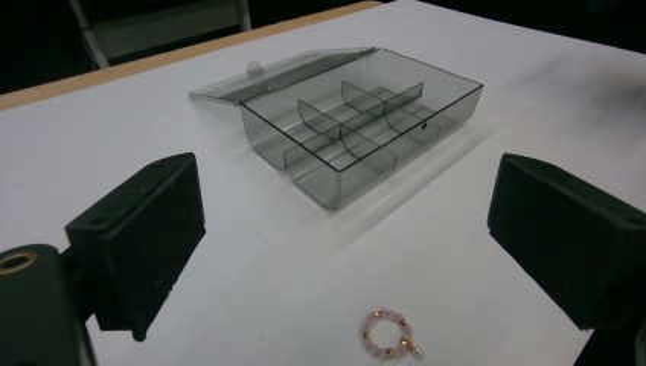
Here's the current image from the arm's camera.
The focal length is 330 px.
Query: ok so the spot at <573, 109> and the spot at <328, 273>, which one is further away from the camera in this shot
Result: The spot at <573, 109>
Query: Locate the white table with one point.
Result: <250, 290>
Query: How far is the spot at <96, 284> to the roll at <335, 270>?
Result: No roll in view
